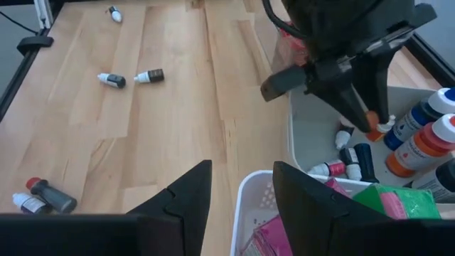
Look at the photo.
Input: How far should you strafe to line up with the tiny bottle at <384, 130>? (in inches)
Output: Right 7.9 inches
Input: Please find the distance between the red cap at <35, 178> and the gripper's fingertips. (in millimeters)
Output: 304 millimeters
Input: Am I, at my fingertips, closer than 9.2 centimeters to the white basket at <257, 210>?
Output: No
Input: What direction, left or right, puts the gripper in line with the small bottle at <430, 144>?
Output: Right
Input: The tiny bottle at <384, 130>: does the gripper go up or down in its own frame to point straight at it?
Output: Down
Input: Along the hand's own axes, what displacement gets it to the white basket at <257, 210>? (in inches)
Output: Right 1.0 inches, down 4.8 inches and forward 4.6 inches
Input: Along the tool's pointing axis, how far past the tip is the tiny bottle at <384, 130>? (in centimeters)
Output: 18.8 centimeters
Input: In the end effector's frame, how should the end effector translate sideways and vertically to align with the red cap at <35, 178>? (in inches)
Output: Left 9.7 inches and down 4.0 inches
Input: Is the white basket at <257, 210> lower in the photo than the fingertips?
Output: Yes
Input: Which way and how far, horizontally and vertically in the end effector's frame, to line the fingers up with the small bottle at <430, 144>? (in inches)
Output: Right 8.1 inches and down 1.7 inches
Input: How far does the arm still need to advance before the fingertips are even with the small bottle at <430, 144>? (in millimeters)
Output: 125 millimeters
